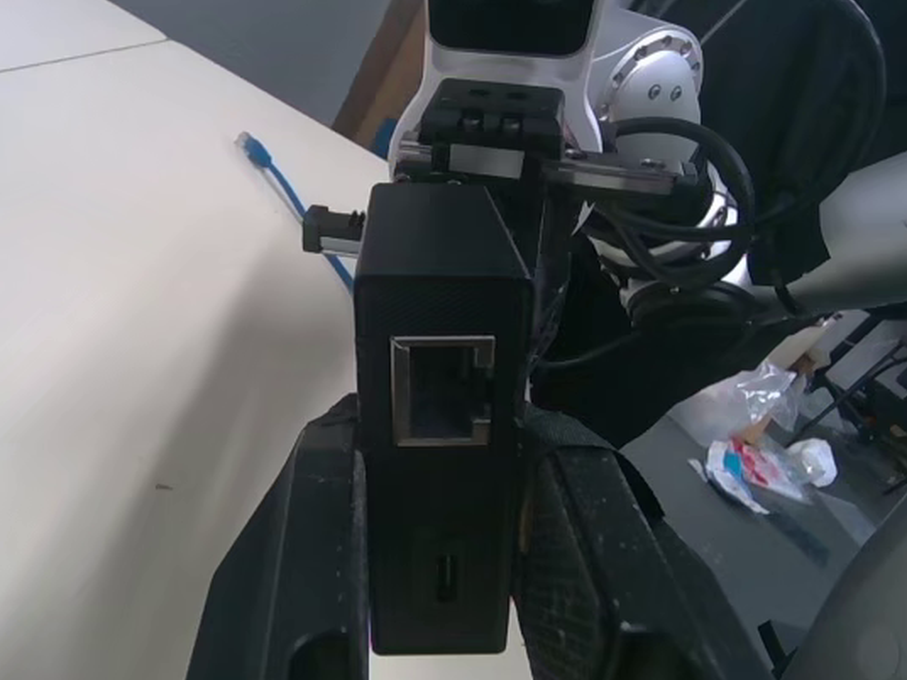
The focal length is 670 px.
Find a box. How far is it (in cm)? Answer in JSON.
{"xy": [440, 364], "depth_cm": 8.0}
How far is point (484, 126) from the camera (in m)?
0.169
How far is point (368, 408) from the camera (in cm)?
8.2
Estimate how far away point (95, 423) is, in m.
0.233
